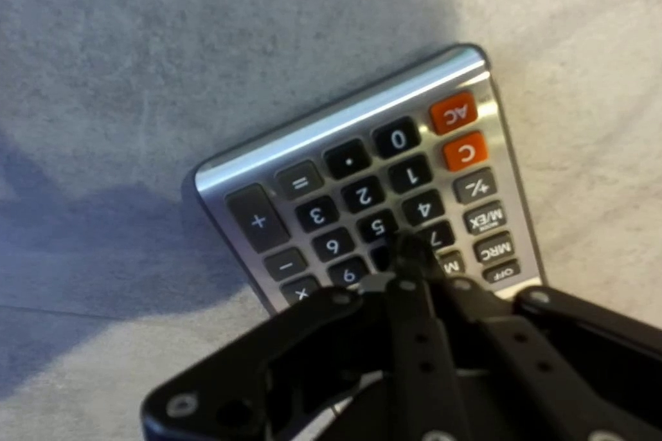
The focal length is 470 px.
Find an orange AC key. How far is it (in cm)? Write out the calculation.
Pixel: (454, 113)
Edge pixels: (432, 122), (474, 103)
Apparent size = √((474 − 432)² + (122 − 103)²) = 46 px
True size ≈ 1.4 cm
Distance = focal length × true size / apparent size = 470 × 1.4 / 46 = 14.3 cm
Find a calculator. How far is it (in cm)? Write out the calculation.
Pixel: (380, 169)
Edge pixels: (227, 243), (515, 162)
Apparent size = √((515 − 227)² + (243 − 162)²) = 299 px
True size ≈ 10.2 cm
Distance = focal length × true size / apparent size = 470 × 10.2 / 299 = 16.0 cm
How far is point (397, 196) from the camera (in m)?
0.160
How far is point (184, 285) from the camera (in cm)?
19.0
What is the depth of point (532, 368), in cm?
8.8
